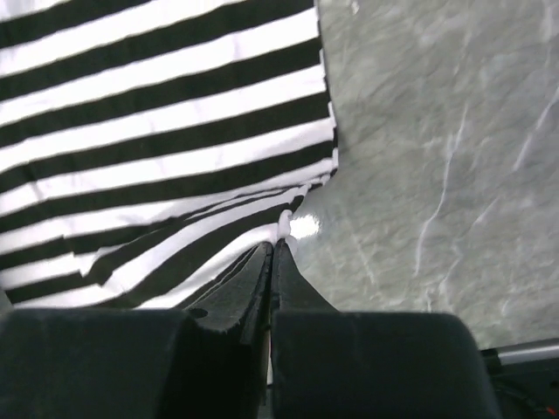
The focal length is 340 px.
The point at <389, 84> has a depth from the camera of 0.240 m.
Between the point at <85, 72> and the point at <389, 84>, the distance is 0.248 m.
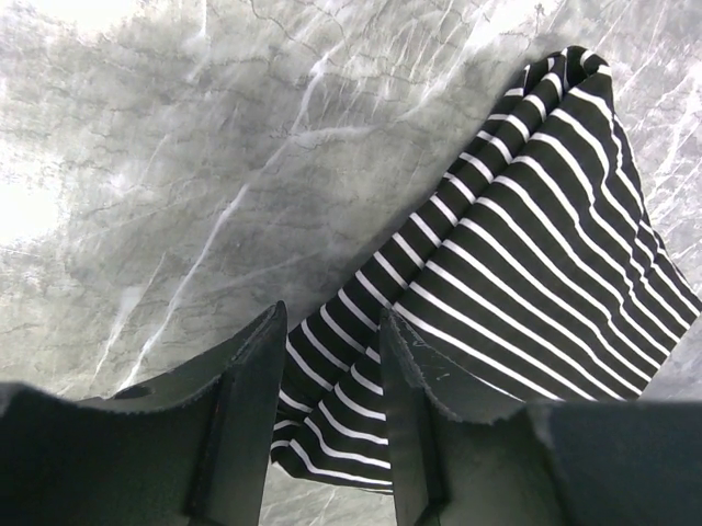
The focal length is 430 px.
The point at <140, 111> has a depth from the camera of 0.123 m.
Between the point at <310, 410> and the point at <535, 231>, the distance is 0.114 m.
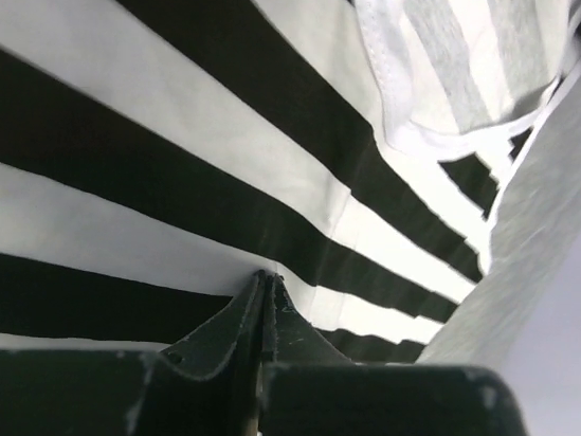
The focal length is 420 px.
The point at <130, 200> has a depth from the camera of 0.104 m.
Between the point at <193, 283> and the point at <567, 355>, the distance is 0.650 m.
